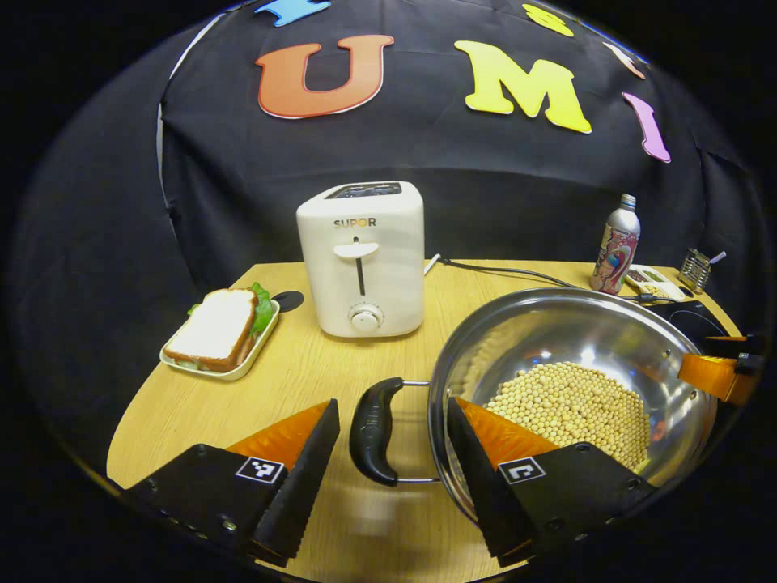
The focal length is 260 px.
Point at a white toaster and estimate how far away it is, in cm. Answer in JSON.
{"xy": [363, 255], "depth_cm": 20.4}
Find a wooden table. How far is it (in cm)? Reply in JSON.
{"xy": [304, 364], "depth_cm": 23.3}
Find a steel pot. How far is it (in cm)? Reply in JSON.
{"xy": [571, 324], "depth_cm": 20.7}
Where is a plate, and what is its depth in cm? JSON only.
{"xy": [231, 374], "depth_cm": 19.6}
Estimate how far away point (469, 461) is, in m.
0.090
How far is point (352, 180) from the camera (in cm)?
45.4
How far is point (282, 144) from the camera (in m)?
0.395
